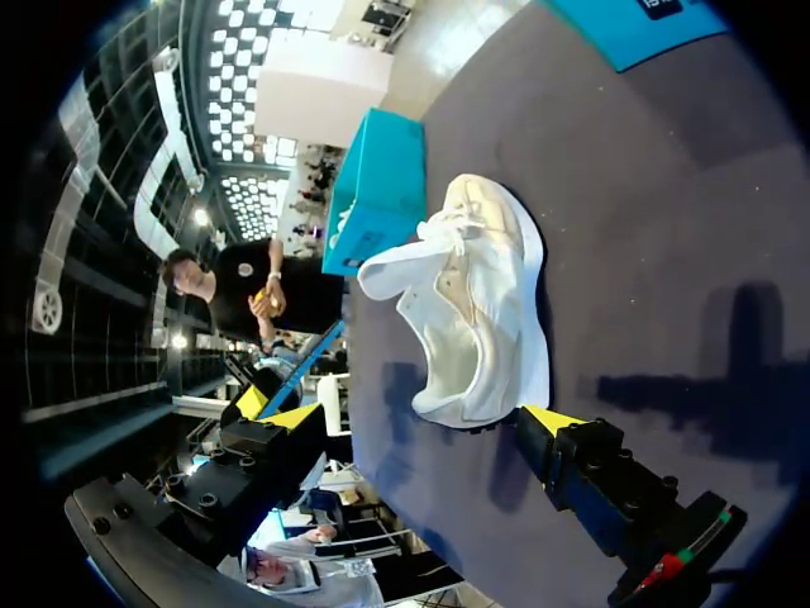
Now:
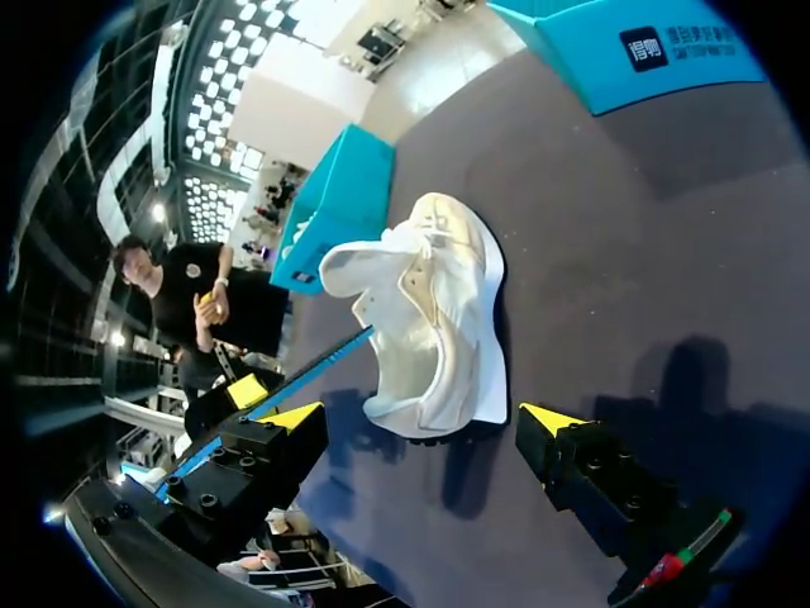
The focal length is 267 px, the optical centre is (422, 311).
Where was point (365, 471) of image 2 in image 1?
[424, 448]
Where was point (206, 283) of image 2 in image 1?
[259, 279]
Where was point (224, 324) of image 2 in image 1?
[283, 315]
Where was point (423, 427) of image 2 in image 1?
[466, 419]
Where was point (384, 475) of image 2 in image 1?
[440, 454]
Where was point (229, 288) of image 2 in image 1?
[283, 280]
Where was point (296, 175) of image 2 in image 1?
[334, 154]
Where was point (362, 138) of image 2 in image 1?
[386, 121]
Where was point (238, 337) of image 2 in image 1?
[299, 324]
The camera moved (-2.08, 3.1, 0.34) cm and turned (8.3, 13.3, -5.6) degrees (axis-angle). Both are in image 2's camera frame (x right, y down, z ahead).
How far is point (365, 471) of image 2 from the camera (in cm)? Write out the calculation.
In image 1: (424, 448)
Lens distortion: too large to triangulate
Depth ≈ 36.9 cm
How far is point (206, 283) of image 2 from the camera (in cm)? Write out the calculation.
In image 1: (259, 279)
Lens distortion: too large to triangulate
Depth ≈ 80.2 cm
